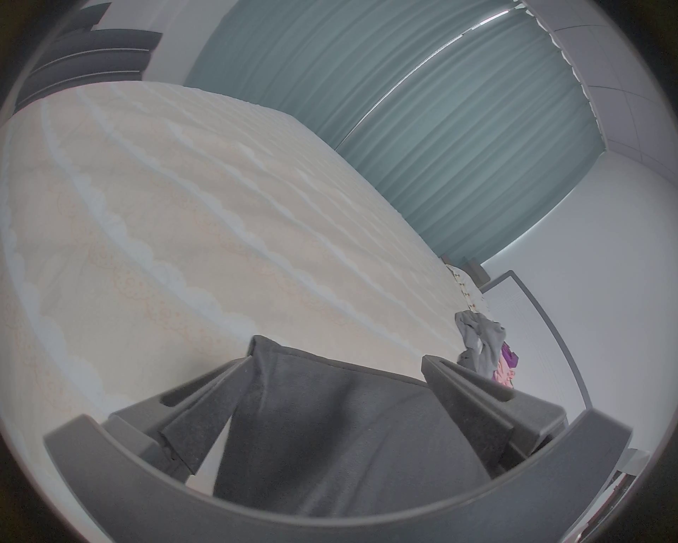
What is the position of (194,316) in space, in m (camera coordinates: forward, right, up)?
(0.092, -0.087, -0.027)

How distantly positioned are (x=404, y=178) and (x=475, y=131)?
71.2 centimetres

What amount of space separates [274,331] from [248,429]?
0.07m

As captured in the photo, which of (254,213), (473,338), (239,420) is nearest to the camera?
(239,420)

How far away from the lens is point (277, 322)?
13.2 cm

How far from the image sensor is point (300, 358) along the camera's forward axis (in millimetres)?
122

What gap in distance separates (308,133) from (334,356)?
3.554 feet

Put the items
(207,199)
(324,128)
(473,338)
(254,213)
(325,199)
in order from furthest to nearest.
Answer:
1. (324,128)
2. (473,338)
3. (325,199)
4. (254,213)
5. (207,199)

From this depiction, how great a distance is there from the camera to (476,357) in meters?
0.42

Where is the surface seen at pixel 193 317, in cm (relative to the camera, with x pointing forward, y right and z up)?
(9.2, -8.7, -2.8)

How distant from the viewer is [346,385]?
0.425 ft

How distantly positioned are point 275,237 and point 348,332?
124 millimetres

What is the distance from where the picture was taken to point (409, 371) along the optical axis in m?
0.21

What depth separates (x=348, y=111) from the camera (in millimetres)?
1091

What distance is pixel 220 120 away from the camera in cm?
26.0

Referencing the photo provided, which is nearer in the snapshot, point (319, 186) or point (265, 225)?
point (265, 225)

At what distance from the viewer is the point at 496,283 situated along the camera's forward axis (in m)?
1.36

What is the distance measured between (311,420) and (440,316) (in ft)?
1.46

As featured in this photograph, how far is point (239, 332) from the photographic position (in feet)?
0.35

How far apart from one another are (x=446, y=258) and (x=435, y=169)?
827 millimetres

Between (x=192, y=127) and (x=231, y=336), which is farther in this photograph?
(x=192, y=127)

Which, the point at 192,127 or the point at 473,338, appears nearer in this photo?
the point at 192,127

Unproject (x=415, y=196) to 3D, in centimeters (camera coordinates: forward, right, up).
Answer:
(138.3, 64.1, 62.1)
